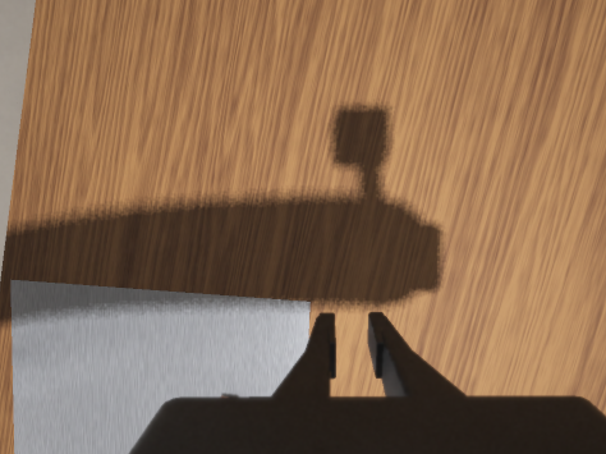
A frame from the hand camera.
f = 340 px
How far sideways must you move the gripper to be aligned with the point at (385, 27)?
3.0 centimeters to the right.

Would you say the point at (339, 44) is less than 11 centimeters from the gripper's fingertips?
No

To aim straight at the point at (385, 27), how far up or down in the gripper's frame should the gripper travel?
Target offset 15.7 centimeters up.

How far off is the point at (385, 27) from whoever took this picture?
Approximately 23.6 centimeters.

